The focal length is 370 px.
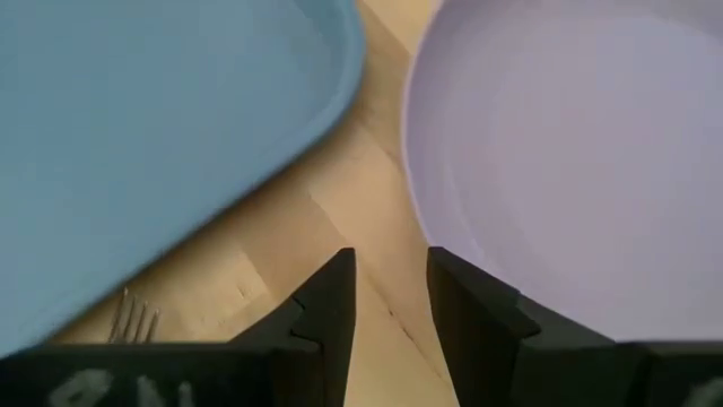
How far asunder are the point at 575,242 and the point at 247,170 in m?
0.17

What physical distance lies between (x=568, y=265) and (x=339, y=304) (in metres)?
0.16

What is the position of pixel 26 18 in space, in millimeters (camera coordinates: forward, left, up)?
(240, 223, 122)

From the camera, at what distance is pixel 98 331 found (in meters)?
0.19

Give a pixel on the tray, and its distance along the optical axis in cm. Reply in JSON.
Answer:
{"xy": [148, 135], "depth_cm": 21.4}

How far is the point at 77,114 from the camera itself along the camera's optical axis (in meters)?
0.22

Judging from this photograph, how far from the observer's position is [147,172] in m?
0.21

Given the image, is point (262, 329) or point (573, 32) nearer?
point (262, 329)

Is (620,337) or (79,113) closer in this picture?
(620,337)

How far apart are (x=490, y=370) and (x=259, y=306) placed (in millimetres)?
146

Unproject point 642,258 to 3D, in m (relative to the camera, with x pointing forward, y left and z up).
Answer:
(0.183, -0.143, -0.028)

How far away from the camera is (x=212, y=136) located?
210 millimetres

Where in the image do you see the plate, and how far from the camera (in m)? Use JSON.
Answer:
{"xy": [565, 147], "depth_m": 0.198}

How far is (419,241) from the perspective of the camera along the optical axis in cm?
19.2

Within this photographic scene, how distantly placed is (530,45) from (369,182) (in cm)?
12.4

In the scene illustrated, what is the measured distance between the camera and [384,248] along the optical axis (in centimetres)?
19.2

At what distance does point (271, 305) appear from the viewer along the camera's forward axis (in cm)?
18.9

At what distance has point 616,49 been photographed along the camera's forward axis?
0.21 meters

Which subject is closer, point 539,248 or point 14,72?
point 539,248
